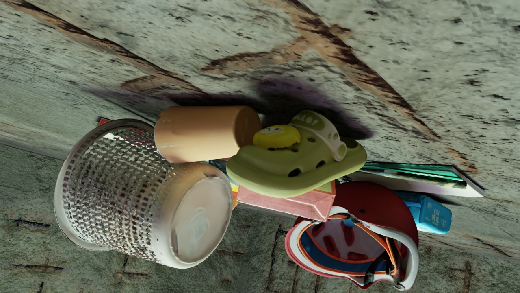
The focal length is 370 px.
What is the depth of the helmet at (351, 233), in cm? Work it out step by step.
Edge pixels: (285, 240), (419, 240)
Real size parallel to the image plane ≈ 24.7 cm
Size in the image = 419 - 285 = 134 px
Distance from the camera = focal length · real size / size in the image = 370 · 24.7 / 134 = 68.2 cm
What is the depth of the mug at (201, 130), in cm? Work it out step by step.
Edge pixels: (154, 129), (261, 128)
Real size parallel to the image plane ≈ 13.5 cm
Size in the image = √((261 - 154)² + (129 - 128)²) = 107 px
Distance from the camera = focal length · real size / size in the image = 370 · 13.5 / 107 = 46.7 cm
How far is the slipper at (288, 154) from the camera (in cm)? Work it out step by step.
Edge pixels: (239, 185), (349, 139)
Real size parallel to the image plane ≈ 13.4 cm
Size in the image = √((349 - 239)² + (185 - 139)²) = 119 px
Distance from the camera = focal length · real size / size in the image = 370 · 13.4 / 119 = 41.7 cm
